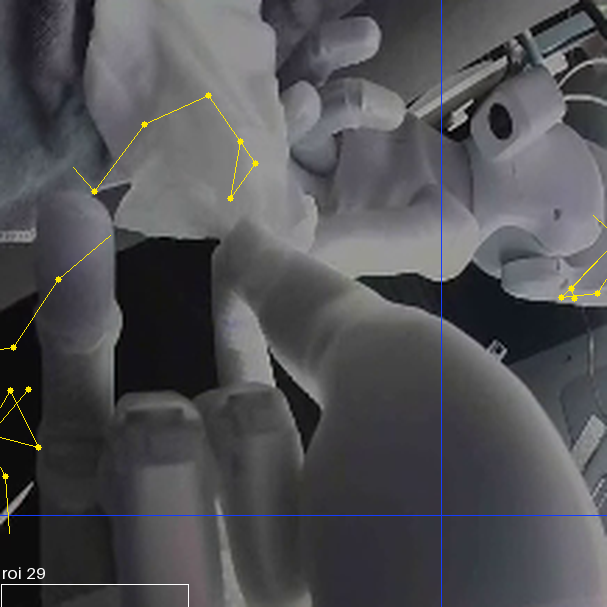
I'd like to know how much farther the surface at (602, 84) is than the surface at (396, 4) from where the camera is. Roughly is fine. It's 68 centimeters deeper.
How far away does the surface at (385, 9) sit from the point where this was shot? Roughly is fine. 25 centimeters, roughly.
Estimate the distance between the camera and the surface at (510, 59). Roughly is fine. The camera is 120 centimeters from the surface at (510, 59).
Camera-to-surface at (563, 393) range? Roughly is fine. 203 centimeters, roughly.
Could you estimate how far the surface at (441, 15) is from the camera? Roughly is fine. Somewhere near 31 centimeters.
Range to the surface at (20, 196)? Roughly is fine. Depth: 17 centimeters.
